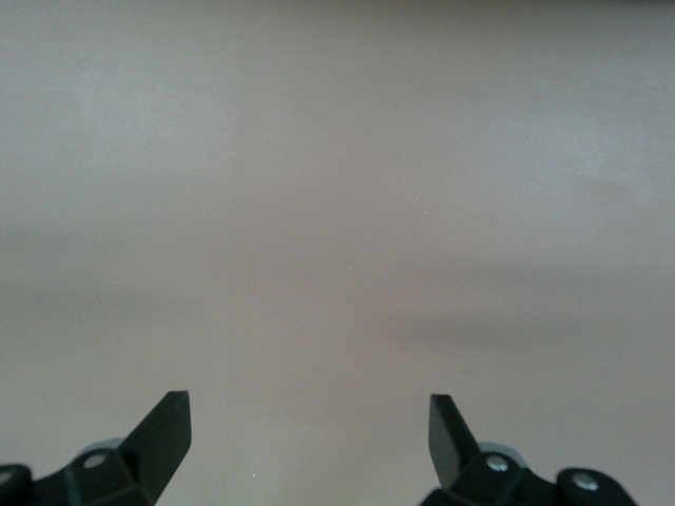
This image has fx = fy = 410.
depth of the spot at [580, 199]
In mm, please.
549 millimeters.
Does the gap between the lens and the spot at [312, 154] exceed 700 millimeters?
No.
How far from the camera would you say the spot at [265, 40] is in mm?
505 millimeters.
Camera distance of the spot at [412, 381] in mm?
594 millimeters.
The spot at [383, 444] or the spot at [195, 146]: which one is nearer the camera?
The spot at [195, 146].
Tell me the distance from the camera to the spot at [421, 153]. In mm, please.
535 millimeters.
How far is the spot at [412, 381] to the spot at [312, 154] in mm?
351 millimeters.
